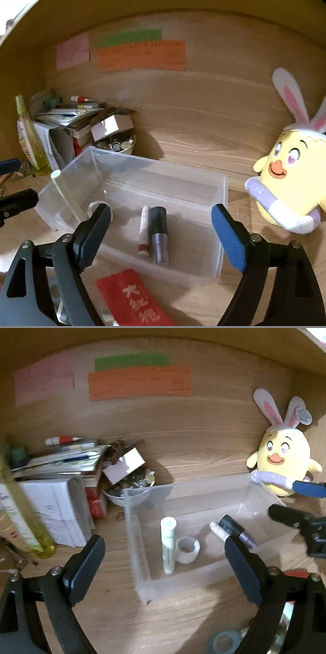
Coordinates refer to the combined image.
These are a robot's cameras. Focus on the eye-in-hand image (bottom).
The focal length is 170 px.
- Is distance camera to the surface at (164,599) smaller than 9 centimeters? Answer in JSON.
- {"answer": false}
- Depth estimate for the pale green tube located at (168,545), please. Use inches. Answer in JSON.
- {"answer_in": 6.7}
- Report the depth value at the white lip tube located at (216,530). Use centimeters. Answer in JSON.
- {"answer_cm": 27.2}
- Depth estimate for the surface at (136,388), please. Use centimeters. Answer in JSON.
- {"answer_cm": 27.8}
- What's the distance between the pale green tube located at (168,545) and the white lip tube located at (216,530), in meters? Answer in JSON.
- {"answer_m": 0.135}
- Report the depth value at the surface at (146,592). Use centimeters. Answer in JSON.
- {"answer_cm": 15.3}
